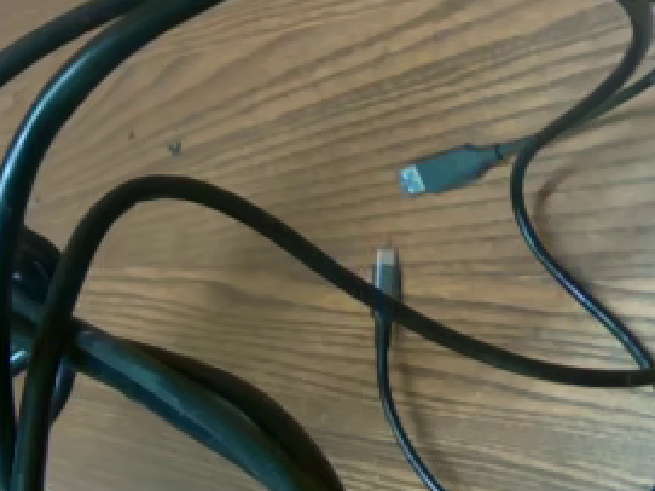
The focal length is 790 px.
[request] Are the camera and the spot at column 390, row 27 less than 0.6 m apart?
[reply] yes
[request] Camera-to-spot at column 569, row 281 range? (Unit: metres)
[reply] 0.29
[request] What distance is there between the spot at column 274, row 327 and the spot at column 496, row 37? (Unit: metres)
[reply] 0.17
